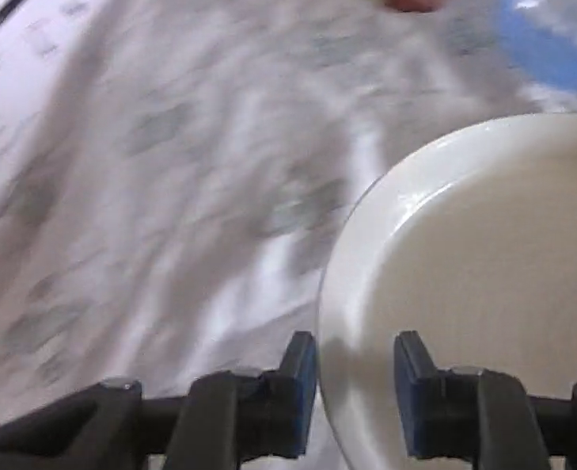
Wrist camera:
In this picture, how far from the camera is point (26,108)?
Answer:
0.355 meters.
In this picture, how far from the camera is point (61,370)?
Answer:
0.253 meters.
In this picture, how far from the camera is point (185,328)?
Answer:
0.263 meters.
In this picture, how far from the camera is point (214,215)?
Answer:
0.300 meters.
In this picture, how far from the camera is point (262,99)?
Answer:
0.347 meters.
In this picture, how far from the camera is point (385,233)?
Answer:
0.188 meters.
